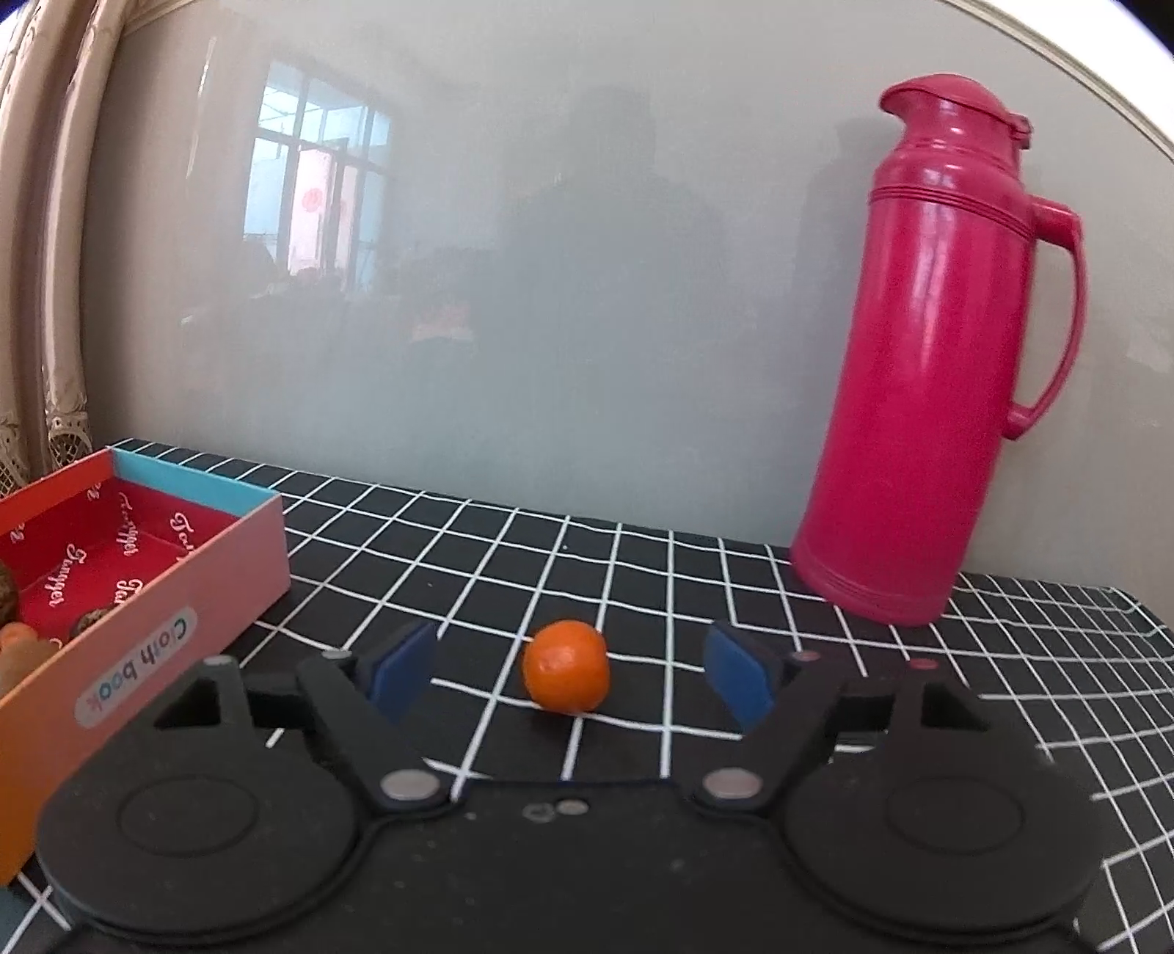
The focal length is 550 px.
- Looking at the picture, what's the actual width of the orange @ 567,676? Use mm.
= 37
- Which is farther out, the orange @ 567,676 or the pink flask @ 932,353?
= pink flask
- Could you figure out which of the table @ 661,588 and the open box @ 184,588 is farther away?
= table
